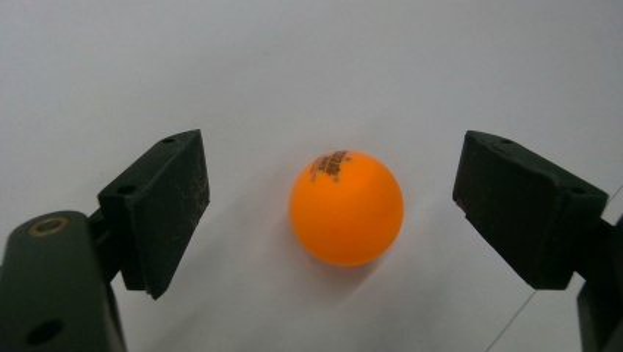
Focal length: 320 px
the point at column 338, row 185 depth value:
95 millimeters
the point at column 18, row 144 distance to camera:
126 millimeters
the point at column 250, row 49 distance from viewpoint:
158 millimeters
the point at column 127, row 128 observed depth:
134 millimeters
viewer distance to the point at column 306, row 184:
101 millimeters
